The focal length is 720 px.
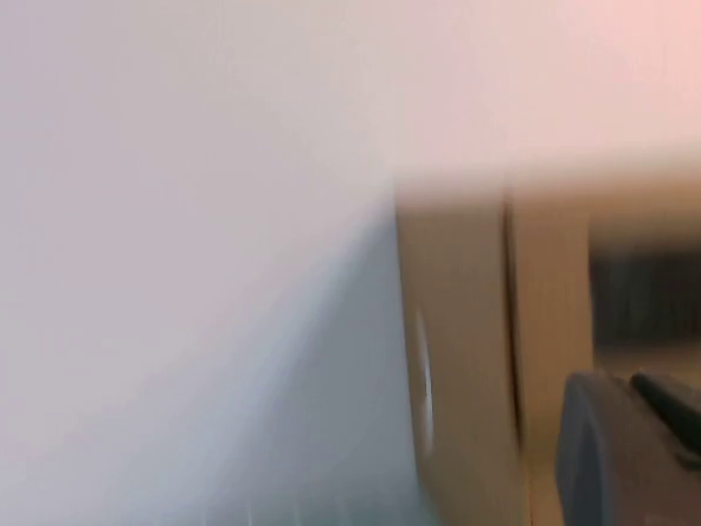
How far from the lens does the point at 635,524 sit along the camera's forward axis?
7.1 cm

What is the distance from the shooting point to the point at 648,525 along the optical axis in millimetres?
70

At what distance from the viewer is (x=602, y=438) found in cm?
9.3

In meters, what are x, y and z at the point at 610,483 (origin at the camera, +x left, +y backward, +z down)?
(-0.030, -0.083, 0.025)

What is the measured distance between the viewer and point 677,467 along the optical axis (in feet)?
0.275

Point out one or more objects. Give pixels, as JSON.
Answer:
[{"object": "boxes", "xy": [467, 335]}]

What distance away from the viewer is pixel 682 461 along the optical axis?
3.36 inches

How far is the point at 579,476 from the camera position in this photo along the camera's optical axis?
0.348 ft

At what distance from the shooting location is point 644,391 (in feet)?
0.351

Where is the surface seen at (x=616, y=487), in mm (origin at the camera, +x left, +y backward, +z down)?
(-29, -80, 25)

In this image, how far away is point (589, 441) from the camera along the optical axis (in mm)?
100
